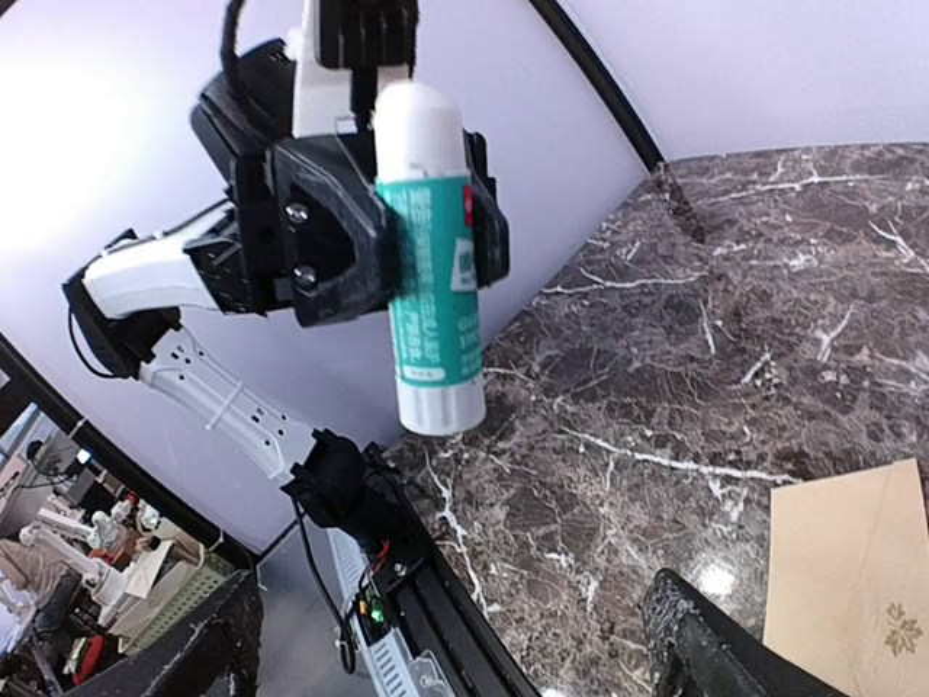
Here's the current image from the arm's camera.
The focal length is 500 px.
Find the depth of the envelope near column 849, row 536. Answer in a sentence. Seen from the camera, the envelope near column 849, row 536 lies at a depth of 22.6 centimetres.
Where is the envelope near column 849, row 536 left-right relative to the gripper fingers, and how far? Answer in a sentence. I need to move sideways to line up with the envelope near column 849, row 536, and the move is 24.9 centimetres right.
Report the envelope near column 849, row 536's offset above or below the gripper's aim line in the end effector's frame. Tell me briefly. You'd move 11.6 centimetres down.
